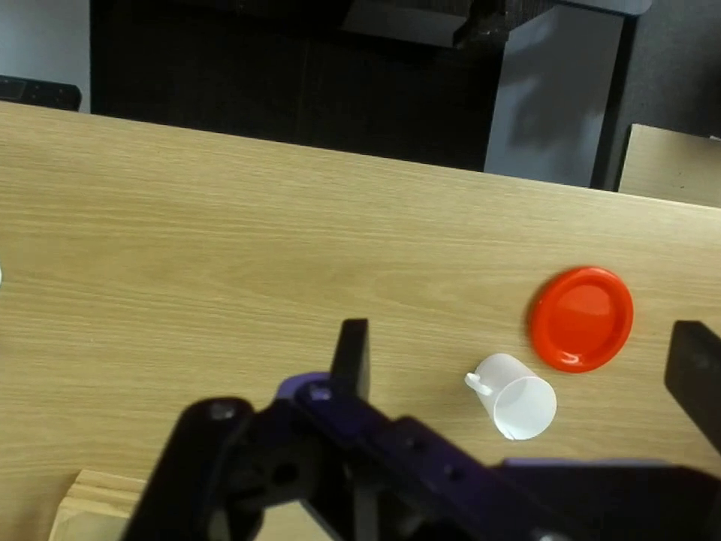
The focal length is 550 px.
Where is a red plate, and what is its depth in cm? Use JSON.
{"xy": [581, 318], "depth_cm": 67.7}
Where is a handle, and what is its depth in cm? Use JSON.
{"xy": [471, 378], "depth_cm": 62.2}
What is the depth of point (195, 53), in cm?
119.3
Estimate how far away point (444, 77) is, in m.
1.31
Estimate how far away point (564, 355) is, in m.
0.68
